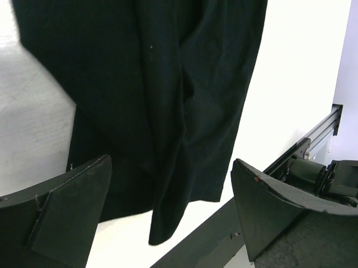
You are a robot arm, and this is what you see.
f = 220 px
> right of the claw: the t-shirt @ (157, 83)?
No.
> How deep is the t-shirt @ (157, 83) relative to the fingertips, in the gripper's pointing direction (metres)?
~0.062 m.
